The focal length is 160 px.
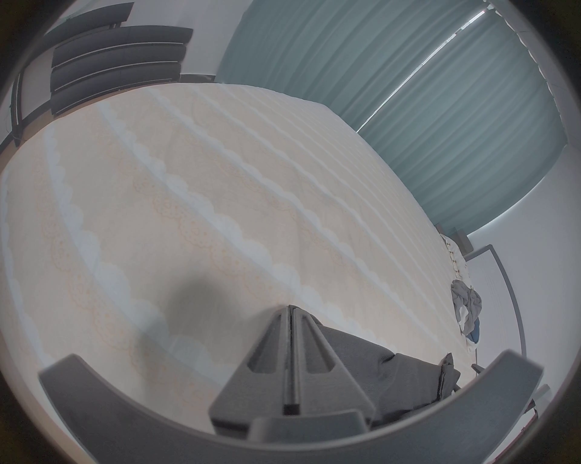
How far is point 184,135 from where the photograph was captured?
136 millimetres

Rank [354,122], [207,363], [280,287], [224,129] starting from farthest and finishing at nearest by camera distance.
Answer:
[354,122], [224,129], [280,287], [207,363]

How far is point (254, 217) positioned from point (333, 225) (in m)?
0.102

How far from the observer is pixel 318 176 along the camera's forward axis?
0.778 feet

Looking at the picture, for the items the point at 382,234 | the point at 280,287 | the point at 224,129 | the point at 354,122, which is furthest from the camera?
the point at 354,122

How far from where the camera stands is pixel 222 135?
170 mm

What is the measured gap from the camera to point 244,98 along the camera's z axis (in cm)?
26.4

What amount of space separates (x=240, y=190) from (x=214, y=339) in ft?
0.393

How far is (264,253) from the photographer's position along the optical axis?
12.1cm

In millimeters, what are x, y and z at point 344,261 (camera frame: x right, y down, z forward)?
(62, 32, 170)

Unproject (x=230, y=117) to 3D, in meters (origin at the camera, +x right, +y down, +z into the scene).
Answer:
(-0.091, -0.178, 0.200)

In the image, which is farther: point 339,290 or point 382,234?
point 382,234

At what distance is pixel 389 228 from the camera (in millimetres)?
302

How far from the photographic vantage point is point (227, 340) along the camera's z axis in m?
0.077

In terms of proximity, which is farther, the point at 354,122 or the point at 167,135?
the point at 354,122

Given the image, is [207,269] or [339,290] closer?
[207,269]

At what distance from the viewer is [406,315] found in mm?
193

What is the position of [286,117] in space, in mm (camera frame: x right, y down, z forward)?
(-6, -276, 323)

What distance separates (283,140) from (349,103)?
4.239 feet

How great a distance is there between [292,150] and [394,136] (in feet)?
4.433

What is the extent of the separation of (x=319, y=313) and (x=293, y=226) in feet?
0.269

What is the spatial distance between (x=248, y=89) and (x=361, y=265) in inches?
18.57

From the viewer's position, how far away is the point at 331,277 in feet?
0.480
